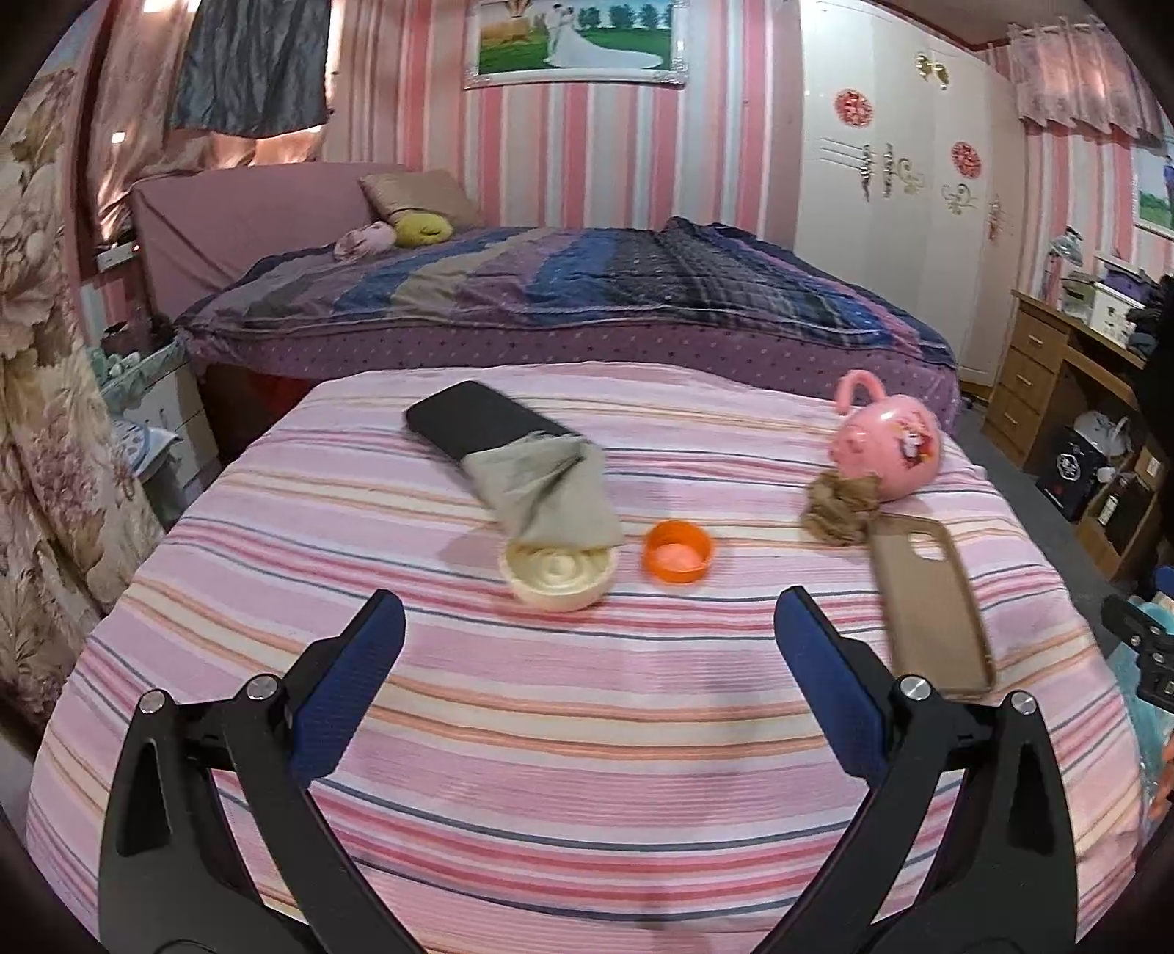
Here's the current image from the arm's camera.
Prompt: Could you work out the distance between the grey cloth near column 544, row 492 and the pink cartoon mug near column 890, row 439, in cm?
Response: 23.9

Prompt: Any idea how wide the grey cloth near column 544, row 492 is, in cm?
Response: 6.4

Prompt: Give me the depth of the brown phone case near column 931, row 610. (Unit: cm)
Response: 20.4

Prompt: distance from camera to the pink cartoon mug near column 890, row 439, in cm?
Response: 26.6

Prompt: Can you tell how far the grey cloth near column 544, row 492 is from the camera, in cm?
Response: 25.0

